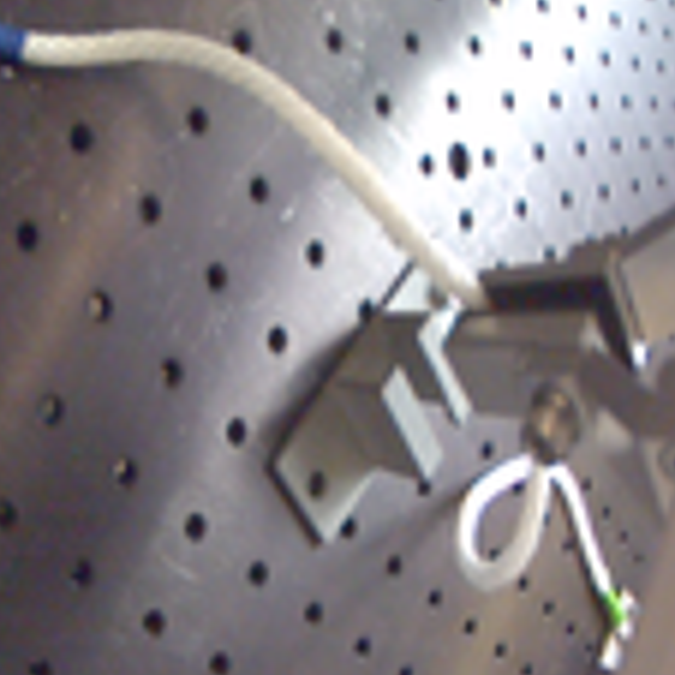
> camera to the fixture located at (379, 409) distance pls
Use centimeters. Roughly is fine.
~19cm.
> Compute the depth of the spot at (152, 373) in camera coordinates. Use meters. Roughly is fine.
~0.17m.
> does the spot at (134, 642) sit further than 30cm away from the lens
Nope.
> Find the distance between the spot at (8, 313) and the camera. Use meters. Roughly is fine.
~0.15m.
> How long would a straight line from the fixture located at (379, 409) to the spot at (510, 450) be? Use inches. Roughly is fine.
~4in.
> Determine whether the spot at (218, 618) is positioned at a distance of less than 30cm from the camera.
Yep.
